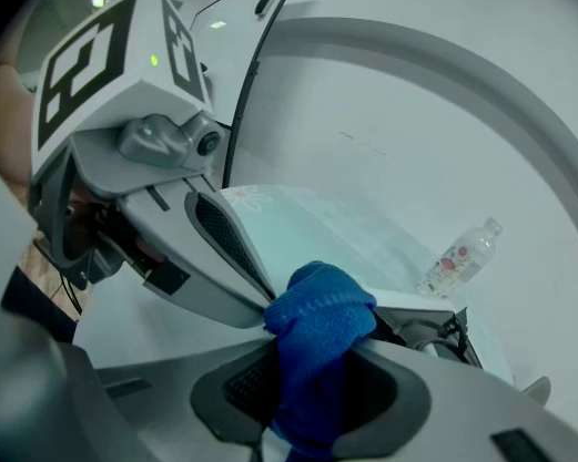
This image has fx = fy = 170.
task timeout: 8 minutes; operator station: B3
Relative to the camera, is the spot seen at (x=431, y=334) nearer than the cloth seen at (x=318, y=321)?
no
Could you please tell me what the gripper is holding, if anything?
The gripper is holding a blue cloth.
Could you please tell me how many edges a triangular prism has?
Nine edges
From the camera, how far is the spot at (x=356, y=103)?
about 0.632m
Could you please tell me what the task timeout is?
8 minutes
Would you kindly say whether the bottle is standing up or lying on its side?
Standing up
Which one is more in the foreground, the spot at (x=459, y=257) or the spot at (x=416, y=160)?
the spot at (x=459, y=257)
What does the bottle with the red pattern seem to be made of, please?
It seems to be made of clear plastic.
